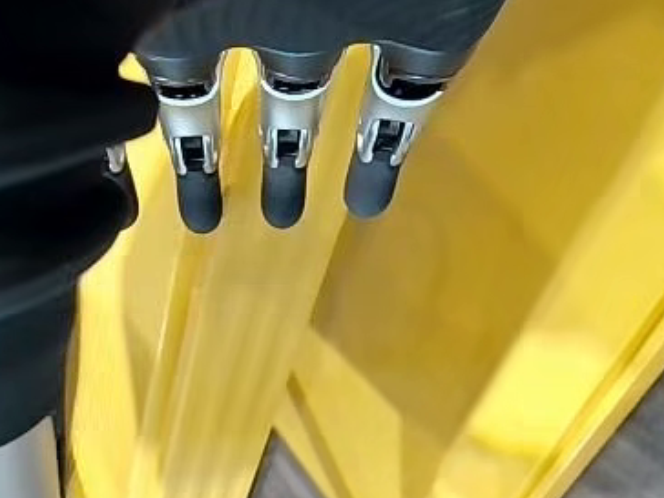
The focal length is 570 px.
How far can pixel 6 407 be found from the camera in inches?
2.69

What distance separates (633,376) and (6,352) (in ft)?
1.41

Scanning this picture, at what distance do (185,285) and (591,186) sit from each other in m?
0.33

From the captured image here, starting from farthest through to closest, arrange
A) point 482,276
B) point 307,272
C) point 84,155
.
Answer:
1. point 482,276
2. point 307,272
3. point 84,155

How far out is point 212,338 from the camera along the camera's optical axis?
186 mm

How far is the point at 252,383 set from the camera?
20.4cm

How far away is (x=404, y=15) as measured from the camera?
8.3 centimetres

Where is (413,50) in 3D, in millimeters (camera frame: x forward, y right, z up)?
(95, 12, 30)

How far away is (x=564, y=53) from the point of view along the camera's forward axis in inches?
17.07

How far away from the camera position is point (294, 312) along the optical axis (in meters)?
0.20

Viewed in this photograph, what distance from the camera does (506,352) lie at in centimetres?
46.9

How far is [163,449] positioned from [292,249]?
0.09 m

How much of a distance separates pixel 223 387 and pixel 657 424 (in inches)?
17.93

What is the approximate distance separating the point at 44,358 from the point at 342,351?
0.55 m

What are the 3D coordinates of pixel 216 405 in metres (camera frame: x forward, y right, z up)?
(0.199, -0.042, -0.056)

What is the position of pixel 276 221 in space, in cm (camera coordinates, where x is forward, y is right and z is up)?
(16.1, -1.6, 0.8)

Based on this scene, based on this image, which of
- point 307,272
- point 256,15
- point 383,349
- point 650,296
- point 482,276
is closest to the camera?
point 256,15

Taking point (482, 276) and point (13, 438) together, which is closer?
point (13, 438)

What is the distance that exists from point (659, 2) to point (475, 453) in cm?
34.4

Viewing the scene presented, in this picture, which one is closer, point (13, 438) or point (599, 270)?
point (13, 438)

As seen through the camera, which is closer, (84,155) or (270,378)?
(84,155)

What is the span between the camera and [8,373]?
65mm

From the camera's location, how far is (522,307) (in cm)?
45.9
